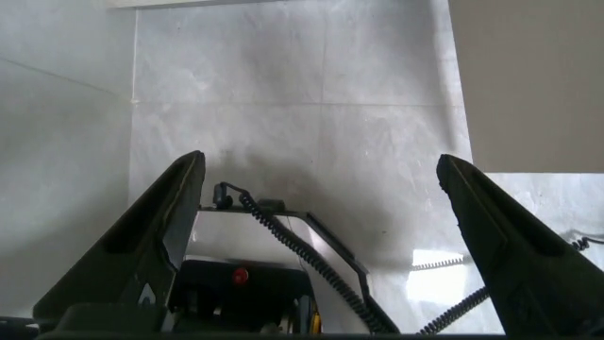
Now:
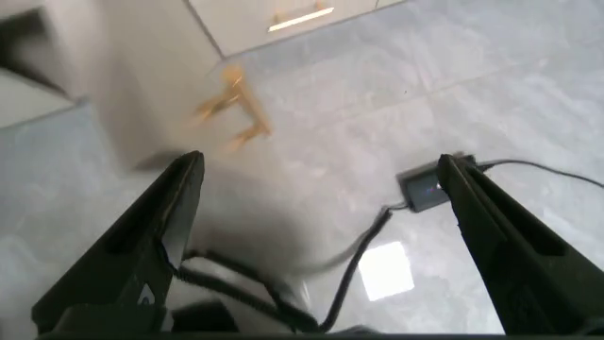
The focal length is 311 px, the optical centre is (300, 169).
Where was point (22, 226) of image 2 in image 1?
[167, 110]
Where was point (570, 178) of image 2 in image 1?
out of view
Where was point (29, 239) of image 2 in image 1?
[171, 125]
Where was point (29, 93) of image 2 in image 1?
out of view
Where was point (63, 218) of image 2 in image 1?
[206, 116]
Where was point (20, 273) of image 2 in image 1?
[155, 155]
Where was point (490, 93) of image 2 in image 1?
out of view
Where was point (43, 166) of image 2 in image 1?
[202, 56]
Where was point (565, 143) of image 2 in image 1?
out of view
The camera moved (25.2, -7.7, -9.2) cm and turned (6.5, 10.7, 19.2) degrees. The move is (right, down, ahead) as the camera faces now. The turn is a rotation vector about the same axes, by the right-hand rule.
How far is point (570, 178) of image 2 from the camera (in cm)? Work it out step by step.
In image 1: out of view, so can't triangulate
Estimated depth ≈ 86.4 cm
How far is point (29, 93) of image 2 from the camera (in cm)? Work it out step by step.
In image 1: out of view, so can't triangulate
Estimated depth ≈ 67.8 cm
